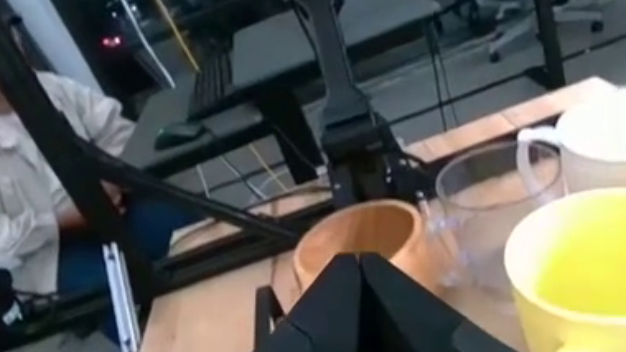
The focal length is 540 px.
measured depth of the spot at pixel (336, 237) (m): 0.39
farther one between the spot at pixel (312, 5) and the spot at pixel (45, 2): spot at pixel (45, 2)
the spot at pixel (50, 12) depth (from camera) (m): 3.43
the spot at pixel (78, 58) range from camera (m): 3.55
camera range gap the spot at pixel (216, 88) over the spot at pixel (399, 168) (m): 0.63
